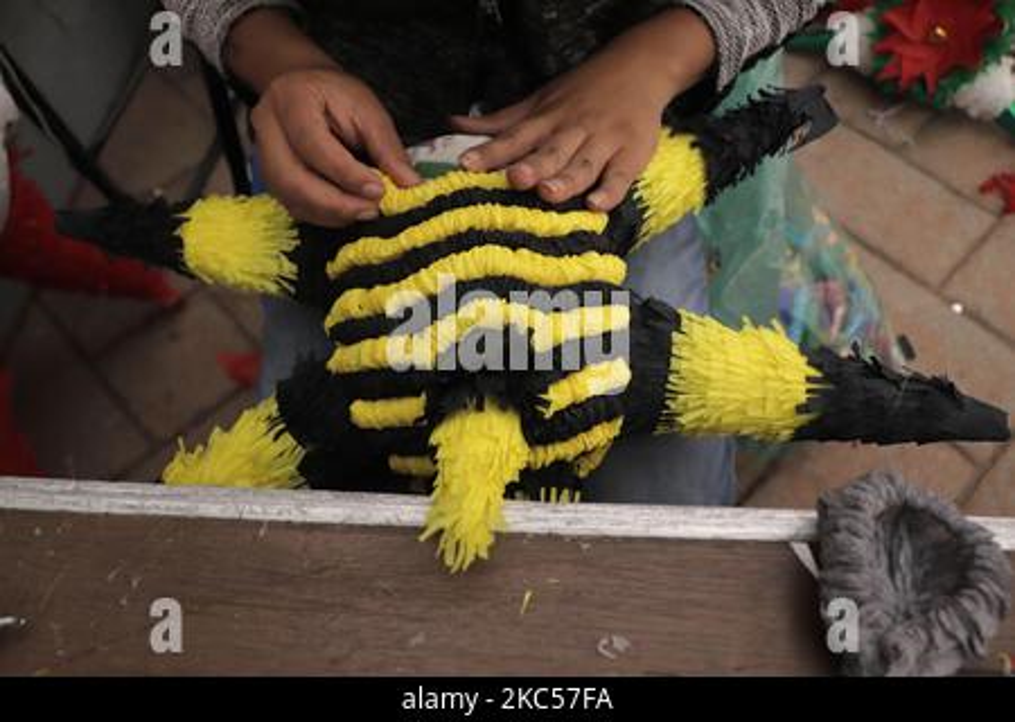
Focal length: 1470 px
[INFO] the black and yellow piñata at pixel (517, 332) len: 26.0 inches
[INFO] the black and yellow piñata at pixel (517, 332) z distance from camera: 38.3 inches
